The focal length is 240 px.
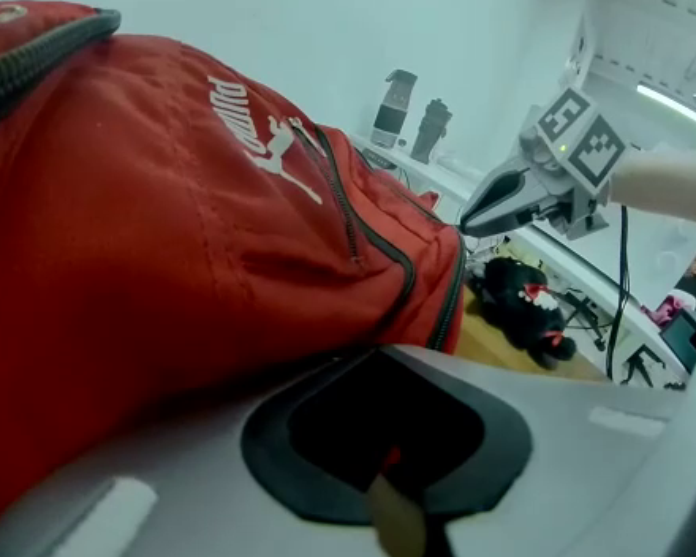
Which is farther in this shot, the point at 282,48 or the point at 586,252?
the point at 282,48

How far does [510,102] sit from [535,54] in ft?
1.22

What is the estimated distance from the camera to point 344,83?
581 millimetres

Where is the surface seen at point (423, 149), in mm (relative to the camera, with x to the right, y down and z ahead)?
(224, -382, 622)

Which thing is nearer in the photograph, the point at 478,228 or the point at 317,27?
the point at 478,228

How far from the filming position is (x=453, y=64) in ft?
2.29

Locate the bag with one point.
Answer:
[143, 227]

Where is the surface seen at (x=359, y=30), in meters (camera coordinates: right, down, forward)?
(0.022, -0.719, 0.473)

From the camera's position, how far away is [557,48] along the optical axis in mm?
709

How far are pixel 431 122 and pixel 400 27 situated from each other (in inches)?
14.90

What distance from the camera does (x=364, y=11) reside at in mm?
431

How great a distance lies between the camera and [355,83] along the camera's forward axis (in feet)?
1.96

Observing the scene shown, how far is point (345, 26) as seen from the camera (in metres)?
0.45

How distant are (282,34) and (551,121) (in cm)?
64.3

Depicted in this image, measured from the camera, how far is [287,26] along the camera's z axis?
0.39m

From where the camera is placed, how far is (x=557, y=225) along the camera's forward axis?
0.21 metres

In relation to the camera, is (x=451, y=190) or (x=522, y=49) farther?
(x=522, y=49)

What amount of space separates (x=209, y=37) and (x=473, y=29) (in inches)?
41.40
